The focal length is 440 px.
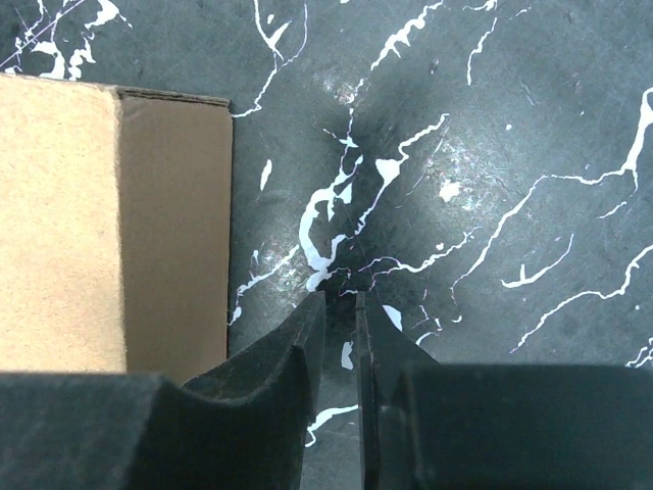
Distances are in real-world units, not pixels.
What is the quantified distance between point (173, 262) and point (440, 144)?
8.5cm

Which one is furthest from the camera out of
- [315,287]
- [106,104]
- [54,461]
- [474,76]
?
[315,287]

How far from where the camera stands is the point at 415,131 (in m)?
0.136

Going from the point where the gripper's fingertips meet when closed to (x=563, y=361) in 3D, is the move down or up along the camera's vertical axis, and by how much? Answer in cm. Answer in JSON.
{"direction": "down", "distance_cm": 2.4}

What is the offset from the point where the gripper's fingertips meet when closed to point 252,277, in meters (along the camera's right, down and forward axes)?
(-0.029, -0.008, 0.006)

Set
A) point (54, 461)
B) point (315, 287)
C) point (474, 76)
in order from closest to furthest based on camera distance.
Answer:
point (54, 461)
point (474, 76)
point (315, 287)

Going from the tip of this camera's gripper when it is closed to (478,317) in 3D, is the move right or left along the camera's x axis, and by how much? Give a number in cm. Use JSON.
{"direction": "right", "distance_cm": 4.8}

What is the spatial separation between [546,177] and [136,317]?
0.122m

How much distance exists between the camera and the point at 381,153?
0.456 ft

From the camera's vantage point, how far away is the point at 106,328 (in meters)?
0.097

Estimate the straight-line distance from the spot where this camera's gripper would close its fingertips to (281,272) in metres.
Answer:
0.022

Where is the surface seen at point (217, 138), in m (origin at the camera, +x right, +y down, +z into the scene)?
(-0.031, -0.031, 0.132)

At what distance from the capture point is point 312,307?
12.5cm

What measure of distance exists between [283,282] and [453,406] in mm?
126

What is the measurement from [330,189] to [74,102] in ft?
0.255

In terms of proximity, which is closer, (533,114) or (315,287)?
(533,114)

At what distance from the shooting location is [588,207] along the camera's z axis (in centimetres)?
13.5

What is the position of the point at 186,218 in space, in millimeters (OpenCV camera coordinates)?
(-36, -7, 117)

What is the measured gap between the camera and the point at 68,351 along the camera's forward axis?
0.327 feet

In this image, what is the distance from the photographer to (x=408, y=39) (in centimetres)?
12.9

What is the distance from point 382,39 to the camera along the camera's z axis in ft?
0.428

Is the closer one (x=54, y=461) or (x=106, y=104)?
(x=54, y=461)

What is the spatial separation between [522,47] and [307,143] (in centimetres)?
7.0

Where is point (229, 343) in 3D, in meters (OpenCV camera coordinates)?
(-0.035, 0.036, 0.164)

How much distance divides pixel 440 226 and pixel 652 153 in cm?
6.9

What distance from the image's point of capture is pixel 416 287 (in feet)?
0.489
